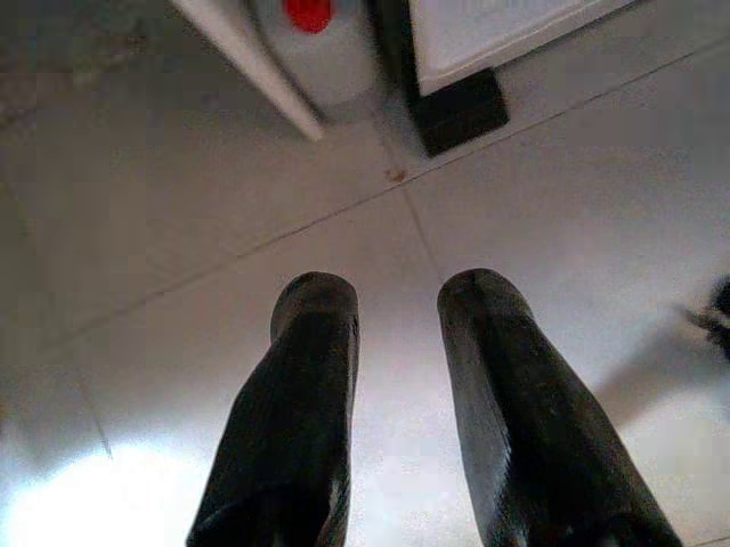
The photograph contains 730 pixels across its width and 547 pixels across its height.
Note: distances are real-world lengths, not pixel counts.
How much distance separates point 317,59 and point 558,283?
0.41 metres

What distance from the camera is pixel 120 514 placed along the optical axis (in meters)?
0.73

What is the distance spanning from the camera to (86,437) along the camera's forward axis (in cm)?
75.5

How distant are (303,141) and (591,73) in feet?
1.31

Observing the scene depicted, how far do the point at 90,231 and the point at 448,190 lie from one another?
643 mm

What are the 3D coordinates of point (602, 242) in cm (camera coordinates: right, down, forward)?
(30.7, -3.9, 60.9)

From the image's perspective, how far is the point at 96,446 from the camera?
75.0 centimetres

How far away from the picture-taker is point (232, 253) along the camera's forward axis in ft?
2.32

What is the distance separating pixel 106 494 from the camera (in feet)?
2.43

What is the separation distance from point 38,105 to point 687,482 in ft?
3.96

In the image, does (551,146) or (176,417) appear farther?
(176,417)

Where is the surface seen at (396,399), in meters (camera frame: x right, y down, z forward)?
(0.038, 0.176, 0.643)

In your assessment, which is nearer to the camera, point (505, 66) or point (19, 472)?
point (505, 66)

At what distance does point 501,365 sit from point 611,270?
61.8 centimetres

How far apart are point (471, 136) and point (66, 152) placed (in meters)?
0.74

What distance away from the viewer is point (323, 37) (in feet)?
1.54

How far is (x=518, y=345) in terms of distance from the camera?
0.224 feet

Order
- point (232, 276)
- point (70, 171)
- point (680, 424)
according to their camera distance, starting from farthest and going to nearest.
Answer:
point (70, 171) > point (232, 276) > point (680, 424)

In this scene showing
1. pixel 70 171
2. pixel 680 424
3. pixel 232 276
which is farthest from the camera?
pixel 70 171

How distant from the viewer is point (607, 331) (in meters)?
0.60

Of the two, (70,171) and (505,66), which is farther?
(70,171)

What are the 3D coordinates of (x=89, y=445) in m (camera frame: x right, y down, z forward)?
(-0.454, 0.282, 0.753)

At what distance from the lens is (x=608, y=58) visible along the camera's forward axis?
0.61 m
